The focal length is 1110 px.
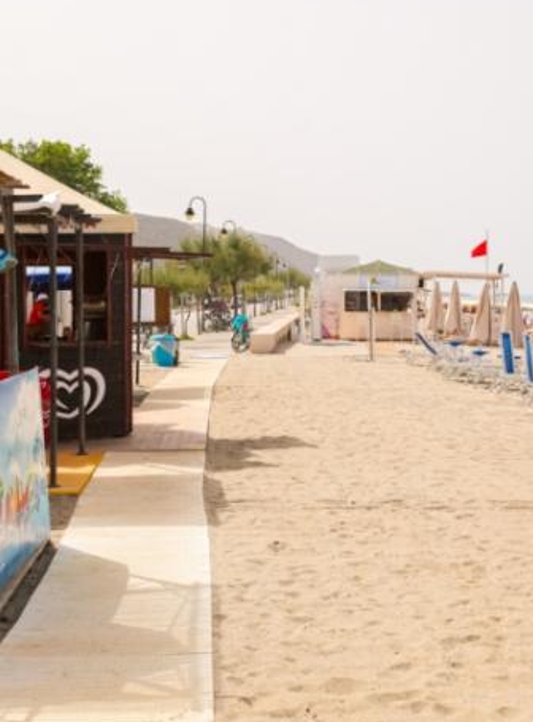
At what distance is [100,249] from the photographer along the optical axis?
1215 centimetres

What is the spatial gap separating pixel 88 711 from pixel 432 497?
5101 mm

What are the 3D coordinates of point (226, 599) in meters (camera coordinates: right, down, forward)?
(-0.22, 1.30, 6.02)

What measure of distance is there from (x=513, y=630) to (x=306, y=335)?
108 ft

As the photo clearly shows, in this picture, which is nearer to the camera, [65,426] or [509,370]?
[65,426]

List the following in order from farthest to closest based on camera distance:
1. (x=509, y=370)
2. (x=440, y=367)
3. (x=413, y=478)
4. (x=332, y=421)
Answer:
(x=440, y=367) > (x=509, y=370) > (x=332, y=421) > (x=413, y=478)

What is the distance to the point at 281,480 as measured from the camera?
9.84 m

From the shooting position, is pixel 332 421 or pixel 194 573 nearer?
pixel 194 573

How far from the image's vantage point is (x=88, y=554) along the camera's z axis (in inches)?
274

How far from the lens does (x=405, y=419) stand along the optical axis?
14469 millimetres

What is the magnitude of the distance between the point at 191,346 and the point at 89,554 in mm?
27217

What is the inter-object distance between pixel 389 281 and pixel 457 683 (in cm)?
3274

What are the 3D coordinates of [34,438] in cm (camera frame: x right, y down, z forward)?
(-143, 48, 684)

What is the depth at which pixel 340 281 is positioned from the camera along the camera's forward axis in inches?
1497

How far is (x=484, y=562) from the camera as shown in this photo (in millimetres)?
6880

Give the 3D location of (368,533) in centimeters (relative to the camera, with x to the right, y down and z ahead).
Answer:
(71, 121, 770)

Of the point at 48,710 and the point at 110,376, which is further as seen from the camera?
the point at 110,376

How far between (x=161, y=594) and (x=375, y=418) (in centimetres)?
881

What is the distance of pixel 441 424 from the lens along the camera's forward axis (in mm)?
13987

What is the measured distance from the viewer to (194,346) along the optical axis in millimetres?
34063

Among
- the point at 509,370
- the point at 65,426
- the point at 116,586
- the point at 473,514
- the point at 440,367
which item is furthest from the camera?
the point at 440,367

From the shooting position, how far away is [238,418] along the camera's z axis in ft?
47.8

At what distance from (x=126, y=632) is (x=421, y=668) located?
1446mm
